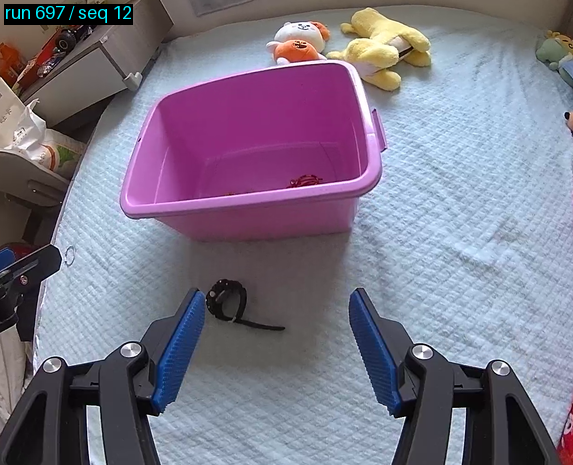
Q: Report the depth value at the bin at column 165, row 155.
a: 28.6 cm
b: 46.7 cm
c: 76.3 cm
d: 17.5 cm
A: b
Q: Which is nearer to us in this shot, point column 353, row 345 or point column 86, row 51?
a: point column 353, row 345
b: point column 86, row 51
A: a
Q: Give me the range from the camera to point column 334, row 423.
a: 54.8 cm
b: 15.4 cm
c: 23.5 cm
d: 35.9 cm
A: d
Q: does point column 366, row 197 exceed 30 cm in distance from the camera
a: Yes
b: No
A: a
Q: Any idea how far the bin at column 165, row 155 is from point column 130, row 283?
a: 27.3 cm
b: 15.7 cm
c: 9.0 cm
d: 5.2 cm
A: a
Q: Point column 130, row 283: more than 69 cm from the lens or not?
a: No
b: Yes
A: a
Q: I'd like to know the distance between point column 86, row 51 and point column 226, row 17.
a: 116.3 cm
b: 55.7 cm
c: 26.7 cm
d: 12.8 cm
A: b
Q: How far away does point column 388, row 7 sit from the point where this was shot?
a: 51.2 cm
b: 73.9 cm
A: b
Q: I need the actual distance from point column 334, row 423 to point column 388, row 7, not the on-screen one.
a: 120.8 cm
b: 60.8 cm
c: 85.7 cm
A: a
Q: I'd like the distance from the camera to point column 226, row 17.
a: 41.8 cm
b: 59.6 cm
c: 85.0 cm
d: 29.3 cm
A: c
